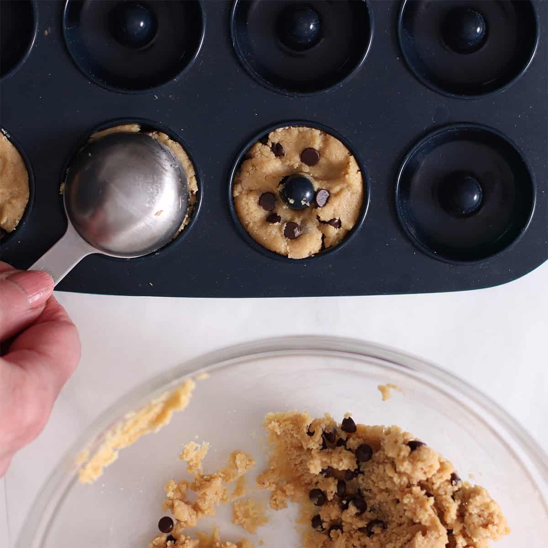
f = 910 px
1. I'm curious how wide the chocolate chip cookie dough at [298, 191] is.
4.8 cm.
2. Could you tell me whether the metal measuring spoon would fit into a gap 6 cm wide?
Yep.
3. Give the depth of the chocolate chip cookie dough at [298, 191] relative to the camera.
33.2 cm.
4. Give an estimate of the distance between the metal measuring spoon at [118, 201] and the chocolate chip cookie dough at [298, 191].
6.5 cm.
